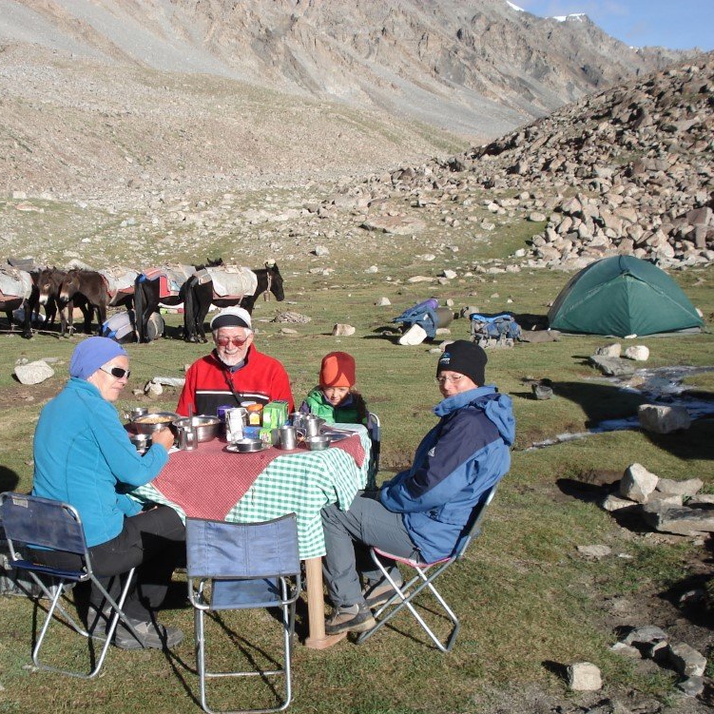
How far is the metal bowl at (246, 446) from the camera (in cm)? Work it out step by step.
Opposite edges: (228, 446), (263, 447)
Real size ≈ 22.1 cm
Size in pixels = √((263 - 228)² + (447 - 446)²) = 35 px
Focal length ≈ 820 px
Depth = focal length × real size / size in pixels = 820 × 22.1 / 35 = 517.8 cm
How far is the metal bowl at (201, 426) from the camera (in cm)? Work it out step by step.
Opposite edges: (179, 427), (221, 423)
Real size ≈ 28.7 cm
Size in pixels = √((221 - 179)² + (427 - 423)²) = 42 px
Depth = focal length × real size / size in pixels = 820 × 28.7 / 42 = 560.3 cm
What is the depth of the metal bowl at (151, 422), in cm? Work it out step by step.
Opposite edges: (132, 431), (173, 412)
Real size ≈ 32.2 cm
Size in pixels = √((173 - 132)² + (431 - 412)²) = 45 px
Depth = focal length × real size / size in pixels = 820 × 32.2 / 45 = 586.8 cm
